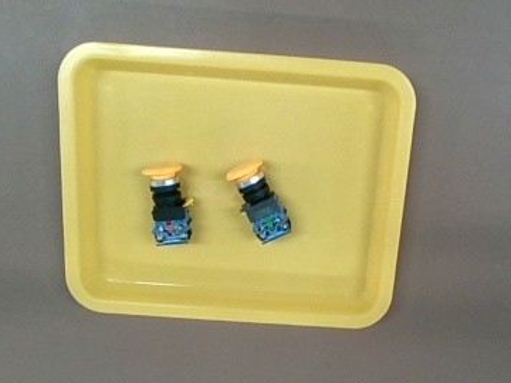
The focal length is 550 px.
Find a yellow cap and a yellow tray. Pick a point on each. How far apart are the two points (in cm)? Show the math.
Yellow cap: pixel (249, 169), depth ≈ 53.4 cm
Yellow tray: pixel (328, 124), depth ≈ 54.8 cm
Offset in the image plane ≈ 9.1 cm
Depth offset = 54.8 − 53.4 = 1.4 cm
Straight-line distance = √(offset in the image plane² + depth offset²) = √(9.1² + 1.4²) = 9.2 cm
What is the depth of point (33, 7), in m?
0.514
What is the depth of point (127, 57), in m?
0.509
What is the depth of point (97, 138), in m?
0.547
